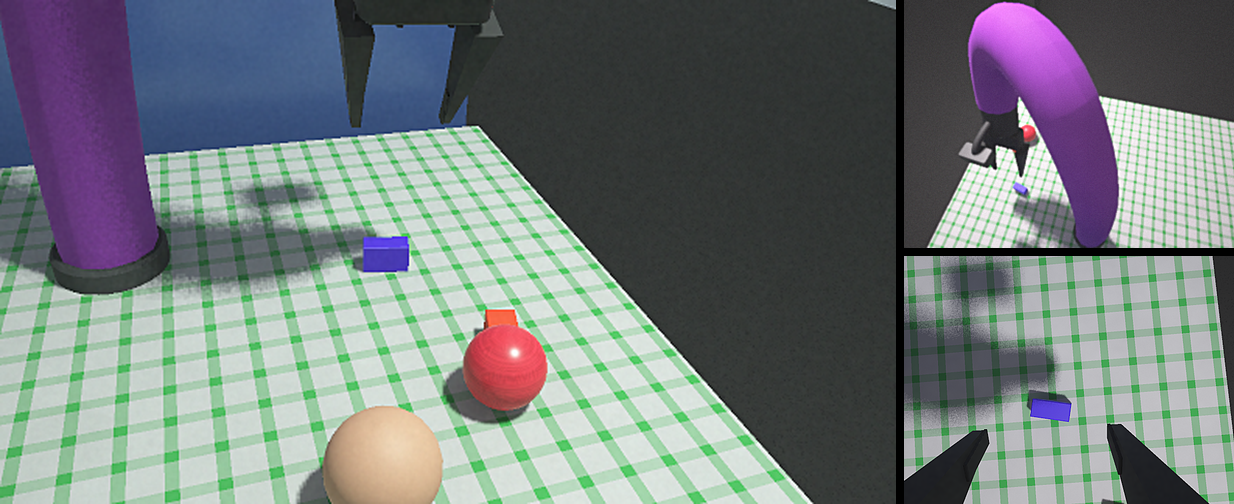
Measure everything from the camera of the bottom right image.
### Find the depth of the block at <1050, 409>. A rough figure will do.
9 inches

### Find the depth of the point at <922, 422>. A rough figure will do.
11 inches

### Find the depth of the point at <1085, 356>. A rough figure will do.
11 inches

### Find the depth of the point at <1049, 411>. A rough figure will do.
9 inches

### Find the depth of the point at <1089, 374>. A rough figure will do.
11 inches

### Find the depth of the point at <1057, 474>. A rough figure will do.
10 inches

